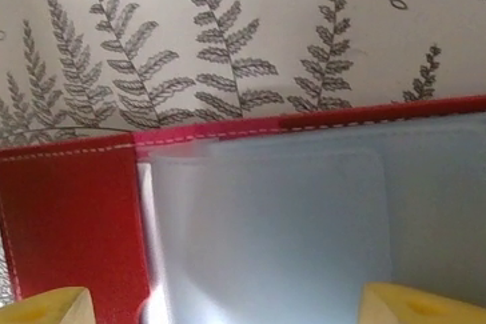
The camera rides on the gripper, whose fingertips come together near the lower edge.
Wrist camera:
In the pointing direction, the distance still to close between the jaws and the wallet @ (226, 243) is 2.8 centimeters.
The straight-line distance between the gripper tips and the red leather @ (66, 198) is 7.7 centimeters.
